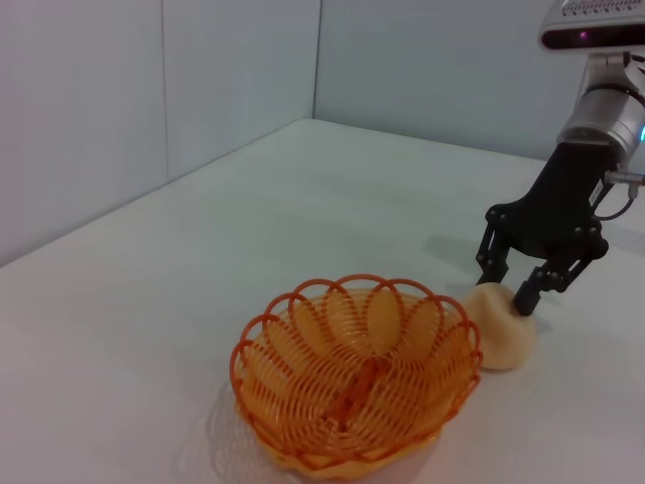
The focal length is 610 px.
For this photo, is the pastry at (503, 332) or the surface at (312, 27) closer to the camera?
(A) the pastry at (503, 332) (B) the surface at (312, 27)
(A) the pastry at (503, 332)
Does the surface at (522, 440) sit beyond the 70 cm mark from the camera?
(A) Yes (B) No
(B) No
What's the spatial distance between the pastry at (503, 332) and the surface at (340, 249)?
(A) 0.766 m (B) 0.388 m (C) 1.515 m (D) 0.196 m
(D) 0.196 m
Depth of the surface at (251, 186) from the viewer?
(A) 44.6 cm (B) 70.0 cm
(B) 70.0 cm
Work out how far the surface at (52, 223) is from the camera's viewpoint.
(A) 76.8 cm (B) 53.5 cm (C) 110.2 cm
(B) 53.5 cm
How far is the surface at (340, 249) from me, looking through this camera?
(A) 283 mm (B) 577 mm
(B) 577 mm
